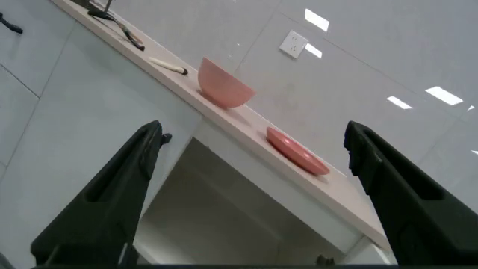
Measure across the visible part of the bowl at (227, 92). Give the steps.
Real size ≈ 12.3 cm
Endpoints: (198, 72), (243, 103)
Size in the image = √((243 - 198)² + (103 - 72)²) = 55 px
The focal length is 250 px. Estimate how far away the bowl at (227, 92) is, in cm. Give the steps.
Distance = focal length · real size / size in the image = 250 · 12.3 / 55 = 55.9 cm
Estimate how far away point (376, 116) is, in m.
0.919
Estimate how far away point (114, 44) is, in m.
0.518
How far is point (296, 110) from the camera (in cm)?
100.0
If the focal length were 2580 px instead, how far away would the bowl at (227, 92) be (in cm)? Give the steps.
Distance = focal length · real size / size in the image = 2580 · 12.3 / 55 = 577.0 cm
